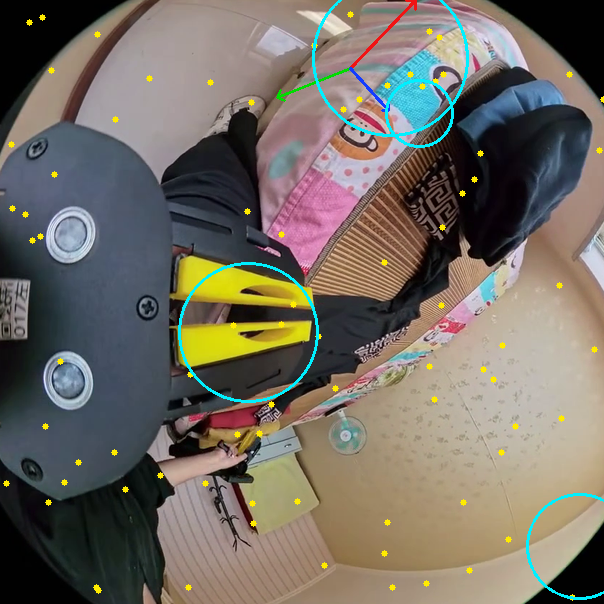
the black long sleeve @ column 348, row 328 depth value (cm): 50.8
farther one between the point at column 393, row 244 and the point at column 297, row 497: point at column 297, row 497
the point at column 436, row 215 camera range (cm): 30.1
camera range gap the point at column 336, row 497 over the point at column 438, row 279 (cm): 137.7
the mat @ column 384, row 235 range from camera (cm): 32.1
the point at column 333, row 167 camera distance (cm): 21.7
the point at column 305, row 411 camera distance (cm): 135.9
